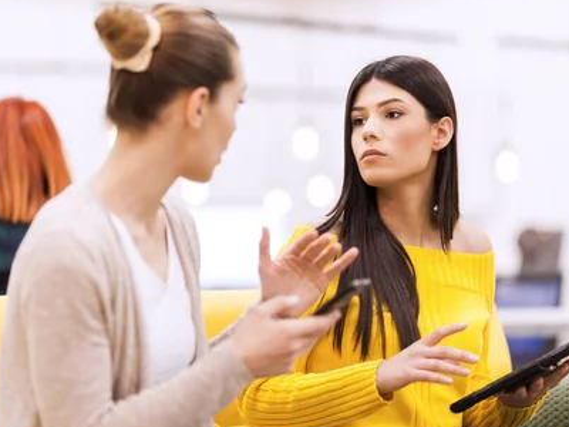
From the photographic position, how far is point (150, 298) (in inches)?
122

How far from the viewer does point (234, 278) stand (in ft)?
59.3

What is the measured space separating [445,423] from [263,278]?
1074 mm

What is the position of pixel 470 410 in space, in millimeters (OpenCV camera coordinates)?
(366, 388, 4287)

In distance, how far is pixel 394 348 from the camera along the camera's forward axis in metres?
4.15

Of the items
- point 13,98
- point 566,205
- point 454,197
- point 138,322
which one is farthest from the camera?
point 566,205

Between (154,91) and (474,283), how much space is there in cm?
156

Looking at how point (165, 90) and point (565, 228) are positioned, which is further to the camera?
point (565, 228)

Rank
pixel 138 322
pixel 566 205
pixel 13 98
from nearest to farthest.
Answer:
pixel 138 322 < pixel 13 98 < pixel 566 205

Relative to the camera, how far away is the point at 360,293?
4.16 metres

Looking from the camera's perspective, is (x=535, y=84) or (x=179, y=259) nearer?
(x=179, y=259)

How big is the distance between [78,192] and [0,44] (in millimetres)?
13668

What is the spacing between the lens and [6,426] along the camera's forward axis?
299 cm

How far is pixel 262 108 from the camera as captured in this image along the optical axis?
18.8 m

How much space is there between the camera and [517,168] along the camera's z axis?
600 inches

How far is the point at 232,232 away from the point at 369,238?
45.3 feet

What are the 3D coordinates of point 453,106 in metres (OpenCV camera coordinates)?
(0.35, -0.22, 4.52)

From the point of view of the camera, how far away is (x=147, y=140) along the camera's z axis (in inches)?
122

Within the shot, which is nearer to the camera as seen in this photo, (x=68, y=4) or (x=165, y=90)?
(x=165, y=90)

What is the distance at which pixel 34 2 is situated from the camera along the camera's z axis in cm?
1679

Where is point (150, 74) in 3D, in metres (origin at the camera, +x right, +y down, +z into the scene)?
(-0.19, -0.20, 3.06)

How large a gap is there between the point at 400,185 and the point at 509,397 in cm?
59

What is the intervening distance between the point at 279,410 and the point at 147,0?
13.8 metres
